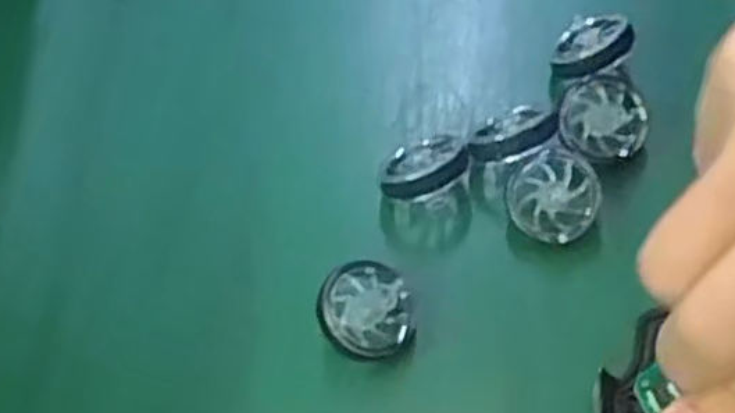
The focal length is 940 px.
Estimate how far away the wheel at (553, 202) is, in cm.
26.3
